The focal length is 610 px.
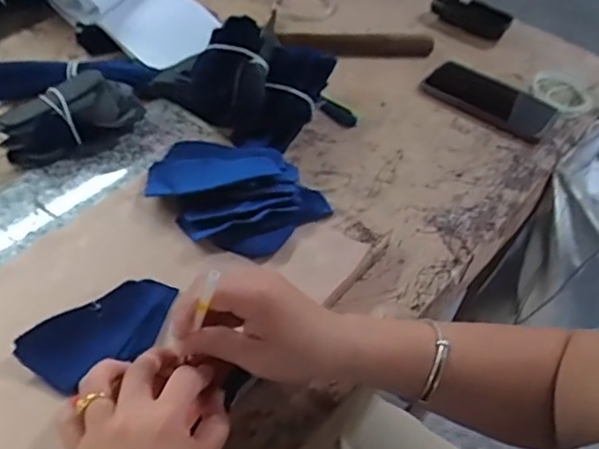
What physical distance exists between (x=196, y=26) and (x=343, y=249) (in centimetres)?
40.4

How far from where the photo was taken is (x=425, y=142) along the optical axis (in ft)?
2.235

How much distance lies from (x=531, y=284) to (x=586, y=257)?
72mm

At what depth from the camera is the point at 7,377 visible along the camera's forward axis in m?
0.428

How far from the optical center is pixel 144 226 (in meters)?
0.532

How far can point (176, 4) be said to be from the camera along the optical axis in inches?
31.90

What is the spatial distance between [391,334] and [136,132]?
0.345 metres

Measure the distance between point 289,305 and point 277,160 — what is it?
21.6cm

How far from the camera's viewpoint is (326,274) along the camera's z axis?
1.683ft

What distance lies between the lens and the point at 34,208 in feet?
1.777

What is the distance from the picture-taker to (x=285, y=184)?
1.817ft

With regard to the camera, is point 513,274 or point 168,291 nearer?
point 168,291

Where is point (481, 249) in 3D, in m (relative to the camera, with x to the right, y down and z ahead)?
(0.175, 0.024, 0.582)

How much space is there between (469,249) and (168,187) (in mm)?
285

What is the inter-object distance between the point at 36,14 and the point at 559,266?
730mm

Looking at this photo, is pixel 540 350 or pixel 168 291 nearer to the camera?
pixel 540 350

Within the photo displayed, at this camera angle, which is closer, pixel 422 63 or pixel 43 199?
pixel 43 199

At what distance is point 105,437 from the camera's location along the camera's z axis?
0.360 m

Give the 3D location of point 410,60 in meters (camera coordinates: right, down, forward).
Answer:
(0.144, -0.212, 0.784)

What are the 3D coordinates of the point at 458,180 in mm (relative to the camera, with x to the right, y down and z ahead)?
(168, -47, 642)

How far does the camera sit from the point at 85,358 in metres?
0.435

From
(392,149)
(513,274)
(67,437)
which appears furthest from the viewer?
(513,274)

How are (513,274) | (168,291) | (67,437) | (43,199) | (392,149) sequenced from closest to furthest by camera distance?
(67,437) < (168,291) < (43,199) < (392,149) < (513,274)
